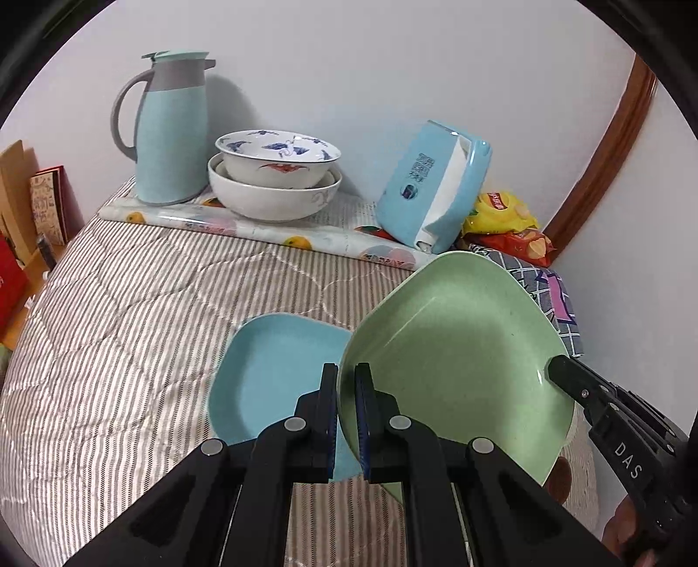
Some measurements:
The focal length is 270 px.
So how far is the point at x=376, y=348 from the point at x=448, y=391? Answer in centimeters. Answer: 5.1 cm
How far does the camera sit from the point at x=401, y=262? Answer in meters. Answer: 0.366 m
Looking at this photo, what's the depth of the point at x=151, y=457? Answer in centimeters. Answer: 15.3 cm
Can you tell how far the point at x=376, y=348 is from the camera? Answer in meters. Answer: 0.136 m
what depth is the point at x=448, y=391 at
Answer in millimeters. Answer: 139 mm
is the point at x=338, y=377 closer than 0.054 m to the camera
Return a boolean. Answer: false
